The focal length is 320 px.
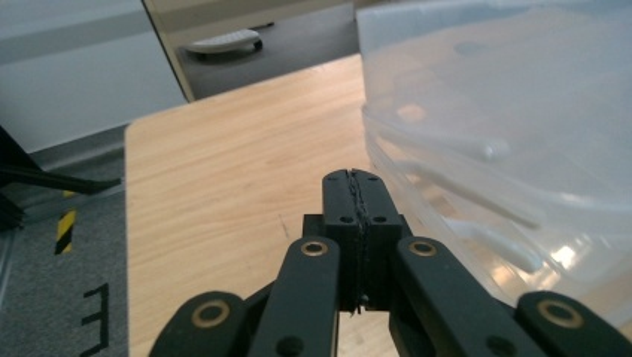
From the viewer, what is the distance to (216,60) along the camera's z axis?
1892 mm

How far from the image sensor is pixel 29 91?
3.833ft

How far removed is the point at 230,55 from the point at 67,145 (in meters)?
0.979

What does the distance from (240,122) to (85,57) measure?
110.2 centimetres

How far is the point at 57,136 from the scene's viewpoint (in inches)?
51.38

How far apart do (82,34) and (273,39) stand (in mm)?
1110

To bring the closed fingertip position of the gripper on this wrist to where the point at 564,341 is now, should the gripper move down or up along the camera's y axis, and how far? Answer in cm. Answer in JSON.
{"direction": "down", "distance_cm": 1.8}

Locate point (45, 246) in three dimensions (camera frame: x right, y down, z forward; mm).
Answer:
(-912, 229, 1077)

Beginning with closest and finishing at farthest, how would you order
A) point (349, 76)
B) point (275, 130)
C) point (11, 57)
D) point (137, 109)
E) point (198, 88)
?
point (275, 130) < point (349, 76) < point (11, 57) < point (137, 109) < point (198, 88)

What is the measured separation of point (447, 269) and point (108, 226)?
1292mm

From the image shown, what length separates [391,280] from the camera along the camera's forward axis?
81 millimetres

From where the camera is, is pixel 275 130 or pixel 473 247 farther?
pixel 275 130

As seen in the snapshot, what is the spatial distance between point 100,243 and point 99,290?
17.9 centimetres

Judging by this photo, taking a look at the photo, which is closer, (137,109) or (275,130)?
(275,130)

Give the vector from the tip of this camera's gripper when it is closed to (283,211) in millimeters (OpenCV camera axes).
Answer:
(-44, 28, 221)

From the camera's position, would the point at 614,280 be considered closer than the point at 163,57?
Yes

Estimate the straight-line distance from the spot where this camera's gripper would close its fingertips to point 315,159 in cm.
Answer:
27.1

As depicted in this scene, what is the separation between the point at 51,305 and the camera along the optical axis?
93.3 cm

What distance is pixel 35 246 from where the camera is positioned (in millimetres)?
1081

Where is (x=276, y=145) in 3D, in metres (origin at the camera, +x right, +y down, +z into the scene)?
(-0.051, -0.042, 0.408)

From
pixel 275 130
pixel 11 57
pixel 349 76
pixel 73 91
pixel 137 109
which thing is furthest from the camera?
pixel 137 109

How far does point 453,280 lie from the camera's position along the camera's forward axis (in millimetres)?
63

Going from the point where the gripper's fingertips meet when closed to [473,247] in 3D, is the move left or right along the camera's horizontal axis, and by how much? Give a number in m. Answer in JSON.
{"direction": "right", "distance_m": 0.129}

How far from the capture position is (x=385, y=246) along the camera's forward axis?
0.265ft

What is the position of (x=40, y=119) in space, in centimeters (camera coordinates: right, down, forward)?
(-106.9, -22.6, 124.2)

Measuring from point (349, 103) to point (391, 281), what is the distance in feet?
1.305

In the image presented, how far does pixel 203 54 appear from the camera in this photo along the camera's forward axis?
194.9cm
